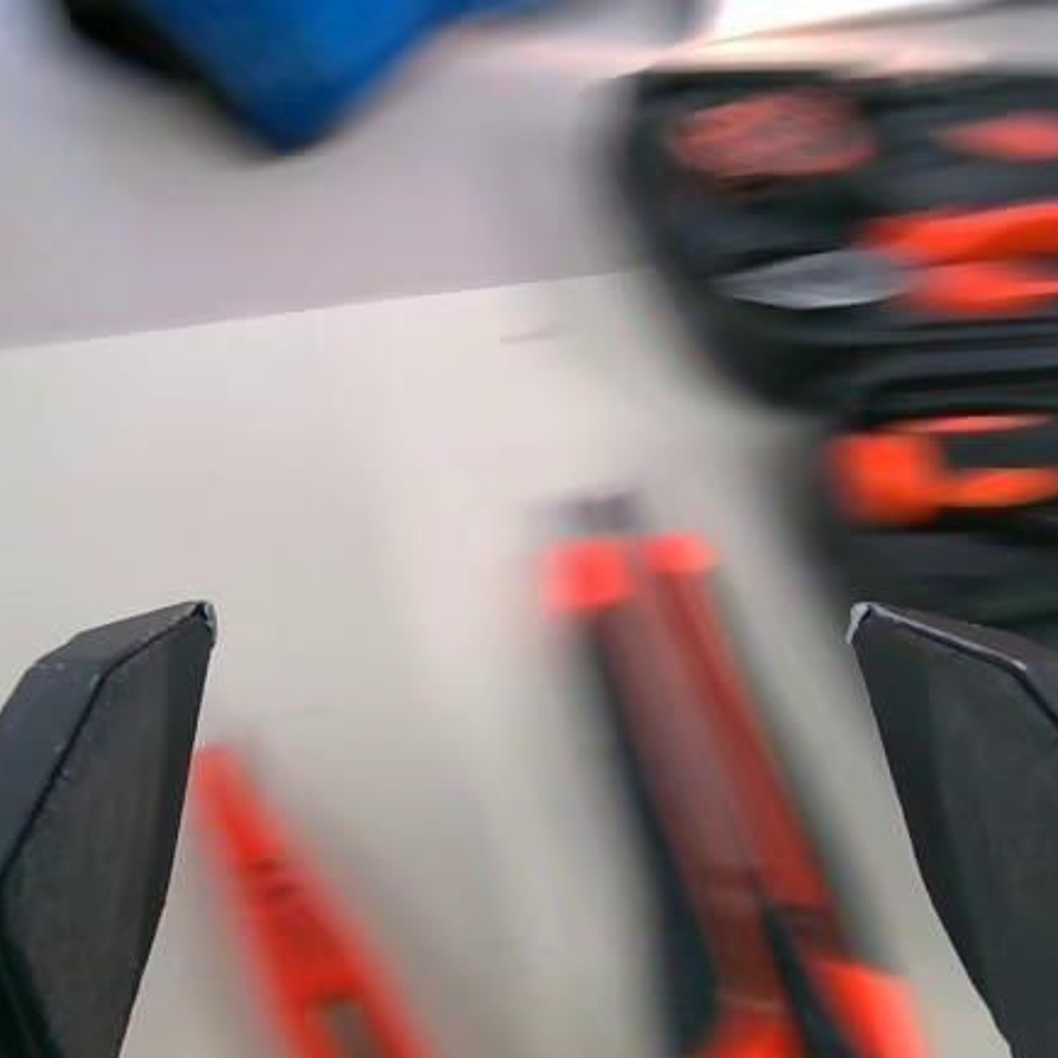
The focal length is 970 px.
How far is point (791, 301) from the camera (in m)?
0.24
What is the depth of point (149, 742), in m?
0.09
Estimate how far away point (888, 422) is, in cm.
22.0
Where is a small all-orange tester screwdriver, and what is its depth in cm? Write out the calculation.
Location: (293, 951)
Endpoints: (251, 976), (347, 924)
Size in the image = √((347 − 251)² + (976 − 924)²) = 109 px
Actual size ≈ 1.6 cm
Depth = focal length × actual size / size in the image = 970 × 1.6 / 109 = 14.2 cm
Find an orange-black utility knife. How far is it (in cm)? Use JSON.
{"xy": [703, 827], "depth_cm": 16.4}
